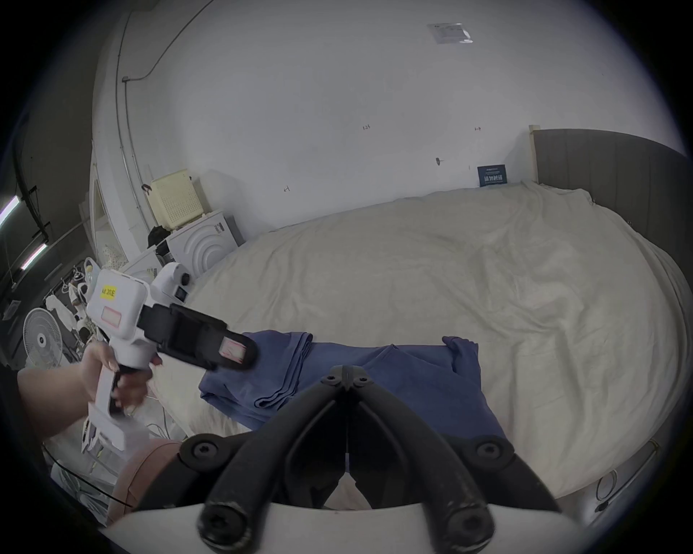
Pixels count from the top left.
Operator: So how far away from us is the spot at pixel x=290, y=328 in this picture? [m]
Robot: 0.394 m.
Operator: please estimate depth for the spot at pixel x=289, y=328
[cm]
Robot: 39.7 cm.
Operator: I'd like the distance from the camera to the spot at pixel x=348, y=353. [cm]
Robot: 27.3 cm.
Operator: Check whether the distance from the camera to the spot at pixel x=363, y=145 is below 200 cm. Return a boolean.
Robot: True
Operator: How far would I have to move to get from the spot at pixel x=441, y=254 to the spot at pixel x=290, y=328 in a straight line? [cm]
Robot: 36.7 cm.
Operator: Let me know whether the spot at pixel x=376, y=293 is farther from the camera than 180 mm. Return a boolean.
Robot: True
